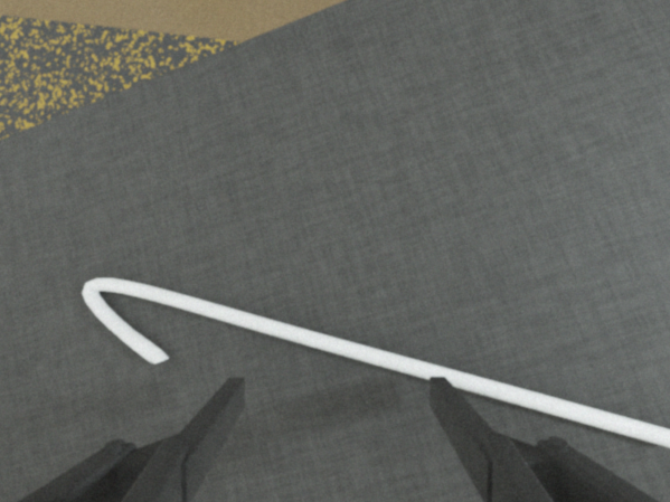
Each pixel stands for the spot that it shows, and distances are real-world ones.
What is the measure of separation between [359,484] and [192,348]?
101 mm

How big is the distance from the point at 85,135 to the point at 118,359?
12.6 cm

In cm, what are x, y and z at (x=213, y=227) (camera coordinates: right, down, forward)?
(-6.3, -1.2, 17.6)

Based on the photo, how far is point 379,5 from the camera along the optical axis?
174 mm

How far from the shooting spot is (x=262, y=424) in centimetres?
16.2

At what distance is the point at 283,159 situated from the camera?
174 millimetres

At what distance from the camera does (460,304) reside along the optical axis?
0.153 m

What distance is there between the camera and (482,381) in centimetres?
14.3

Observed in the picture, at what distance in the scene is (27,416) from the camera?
0.181m

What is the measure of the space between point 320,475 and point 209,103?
0.195m

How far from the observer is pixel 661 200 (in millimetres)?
144

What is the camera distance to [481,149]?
159 millimetres

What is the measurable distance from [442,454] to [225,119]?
195mm

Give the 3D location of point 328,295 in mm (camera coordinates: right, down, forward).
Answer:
(-3, 22, 163)

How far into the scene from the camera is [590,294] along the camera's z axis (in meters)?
0.145

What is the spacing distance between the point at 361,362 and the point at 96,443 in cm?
14.2

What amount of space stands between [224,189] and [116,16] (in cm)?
169.7

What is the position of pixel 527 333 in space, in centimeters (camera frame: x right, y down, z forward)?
(8.5, 3.7, 14.7)
